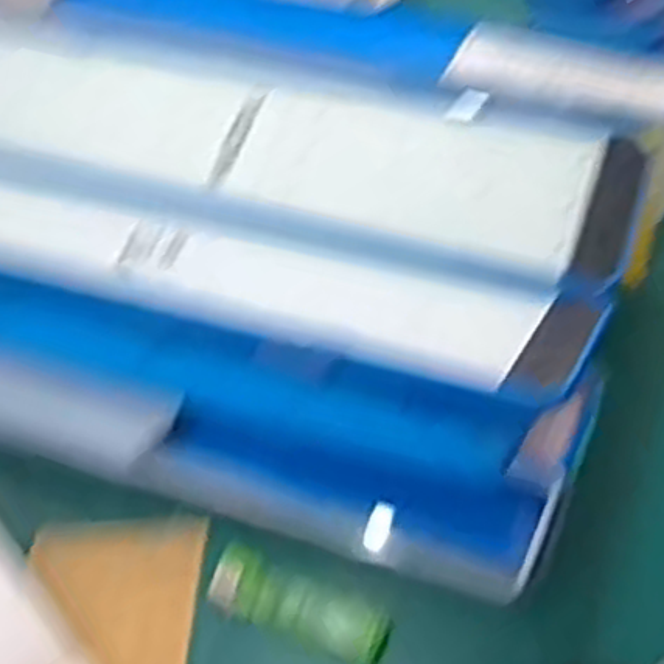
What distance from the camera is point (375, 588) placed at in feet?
1.475

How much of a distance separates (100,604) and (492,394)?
18.6 centimetres

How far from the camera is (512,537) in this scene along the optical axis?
43.4 cm

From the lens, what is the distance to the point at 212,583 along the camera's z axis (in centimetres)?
47.4

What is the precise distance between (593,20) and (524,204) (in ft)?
0.546

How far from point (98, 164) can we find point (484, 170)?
226 millimetres

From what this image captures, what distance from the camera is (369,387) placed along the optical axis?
17.47 inches

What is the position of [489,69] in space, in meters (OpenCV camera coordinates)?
(0.099, -0.166, 0.631)

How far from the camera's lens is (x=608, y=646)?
1.407 ft

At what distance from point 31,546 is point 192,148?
0.245m

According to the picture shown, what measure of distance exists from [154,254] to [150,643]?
17.8cm

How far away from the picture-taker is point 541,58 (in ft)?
2.057

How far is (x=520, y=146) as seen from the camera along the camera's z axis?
1.737ft

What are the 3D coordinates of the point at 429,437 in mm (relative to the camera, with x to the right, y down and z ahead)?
(42, 43, 436)

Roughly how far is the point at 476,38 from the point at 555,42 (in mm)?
55

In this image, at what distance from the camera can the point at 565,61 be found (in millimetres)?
621

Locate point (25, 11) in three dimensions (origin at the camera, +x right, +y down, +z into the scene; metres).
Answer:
(-0.199, -0.212, 0.697)

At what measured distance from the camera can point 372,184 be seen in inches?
21.30
